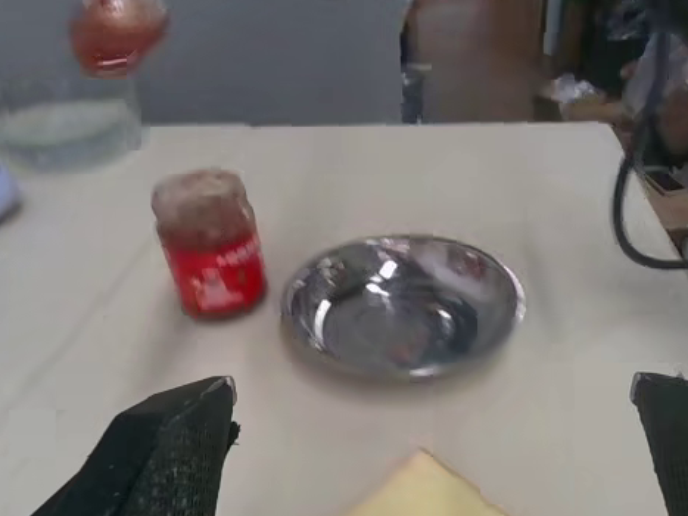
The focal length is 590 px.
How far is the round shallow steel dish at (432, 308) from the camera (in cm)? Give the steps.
Actual size ≈ 13.5 cm
Endpoints: (282, 308), (523, 308)
Size in the image = 523 − 282 = 241 px
Distance from the camera = focal length × actual size / size in the image = 590 × 13.5 / 241 = 33.0 cm
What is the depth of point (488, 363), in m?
0.321
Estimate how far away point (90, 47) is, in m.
0.189
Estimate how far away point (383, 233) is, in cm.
44.2
